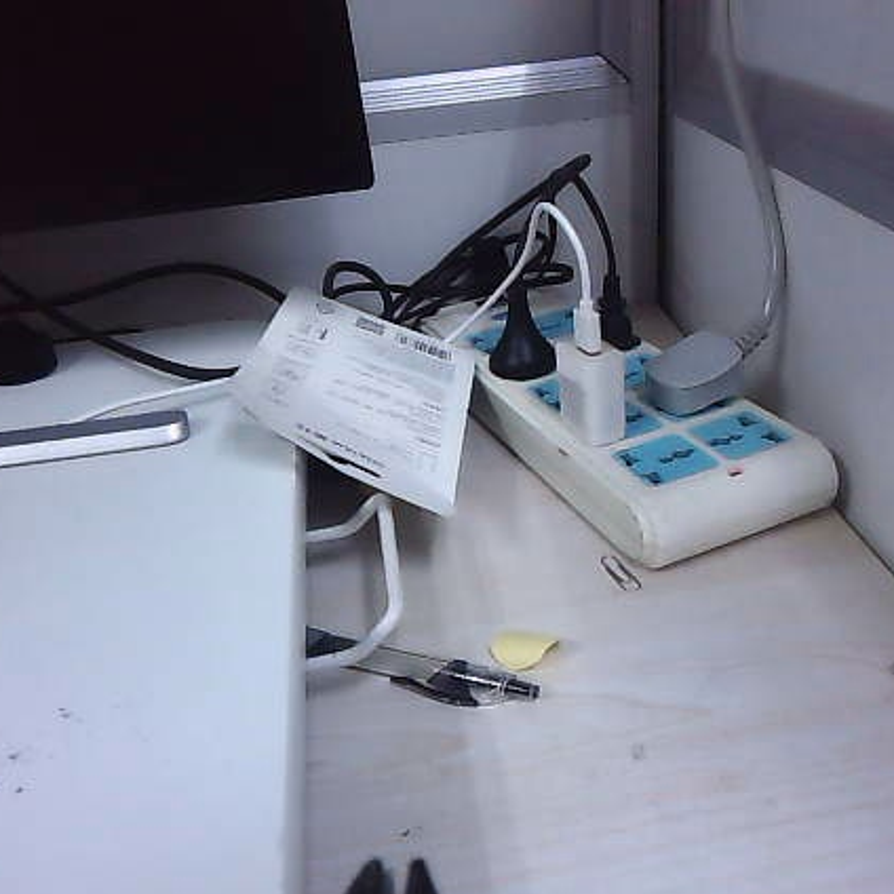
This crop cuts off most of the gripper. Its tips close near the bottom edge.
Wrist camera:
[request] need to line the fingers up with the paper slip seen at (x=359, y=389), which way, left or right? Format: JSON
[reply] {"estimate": "left"}
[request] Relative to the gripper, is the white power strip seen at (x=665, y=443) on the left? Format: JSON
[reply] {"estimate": false}
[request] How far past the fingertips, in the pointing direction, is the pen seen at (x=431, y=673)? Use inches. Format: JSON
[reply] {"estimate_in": 9.1}
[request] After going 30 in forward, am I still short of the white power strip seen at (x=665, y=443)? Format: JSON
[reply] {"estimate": false}
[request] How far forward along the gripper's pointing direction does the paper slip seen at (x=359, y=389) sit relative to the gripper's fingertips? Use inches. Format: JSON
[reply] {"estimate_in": 13.1}
